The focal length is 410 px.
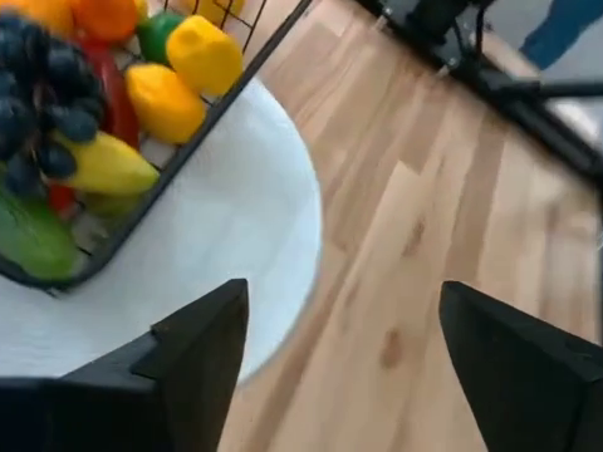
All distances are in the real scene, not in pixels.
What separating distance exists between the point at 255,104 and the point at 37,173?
0.224 metres

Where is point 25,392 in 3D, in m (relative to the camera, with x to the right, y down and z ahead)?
(-0.024, 0.014, 0.035)

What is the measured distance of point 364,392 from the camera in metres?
0.322

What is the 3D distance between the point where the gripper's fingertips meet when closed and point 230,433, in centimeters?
21.2

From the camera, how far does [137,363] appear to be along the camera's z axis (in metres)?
0.063

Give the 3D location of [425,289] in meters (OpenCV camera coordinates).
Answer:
(0.120, 0.061, 0.389)

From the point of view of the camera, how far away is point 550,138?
575 mm

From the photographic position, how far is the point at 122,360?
6.4 centimetres

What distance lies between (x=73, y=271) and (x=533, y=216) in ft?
1.659

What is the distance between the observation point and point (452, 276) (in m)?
0.410

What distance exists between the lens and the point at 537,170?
55.4 cm

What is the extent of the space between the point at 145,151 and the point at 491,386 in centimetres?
30.6

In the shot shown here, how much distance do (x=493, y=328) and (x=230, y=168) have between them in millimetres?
303

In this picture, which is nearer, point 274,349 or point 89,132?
point 89,132

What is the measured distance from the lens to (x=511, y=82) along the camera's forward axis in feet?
1.816

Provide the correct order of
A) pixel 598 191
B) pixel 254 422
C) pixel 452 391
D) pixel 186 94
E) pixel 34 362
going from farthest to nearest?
pixel 598 191 → pixel 452 391 → pixel 186 94 → pixel 254 422 → pixel 34 362

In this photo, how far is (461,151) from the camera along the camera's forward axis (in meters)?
0.501

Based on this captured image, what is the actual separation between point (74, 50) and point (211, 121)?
0.115 meters

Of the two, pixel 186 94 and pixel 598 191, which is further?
pixel 598 191

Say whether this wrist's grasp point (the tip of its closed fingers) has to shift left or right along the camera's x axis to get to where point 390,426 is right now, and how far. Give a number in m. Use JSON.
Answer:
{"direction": "right", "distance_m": 0.057}

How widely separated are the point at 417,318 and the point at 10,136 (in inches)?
12.93

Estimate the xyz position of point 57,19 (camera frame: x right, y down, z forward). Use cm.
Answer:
(-17.3, -14.6, 29.2)

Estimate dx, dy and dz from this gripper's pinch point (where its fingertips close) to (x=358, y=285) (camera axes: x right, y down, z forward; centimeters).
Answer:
(3.7, 3.3, 25.2)

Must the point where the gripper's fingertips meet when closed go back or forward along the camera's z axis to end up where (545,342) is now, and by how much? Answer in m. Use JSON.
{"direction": "back", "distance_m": 0.039}

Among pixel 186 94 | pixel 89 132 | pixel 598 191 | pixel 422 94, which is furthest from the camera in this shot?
pixel 598 191

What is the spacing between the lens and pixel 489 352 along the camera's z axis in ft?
0.268

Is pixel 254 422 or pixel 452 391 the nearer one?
pixel 254 422
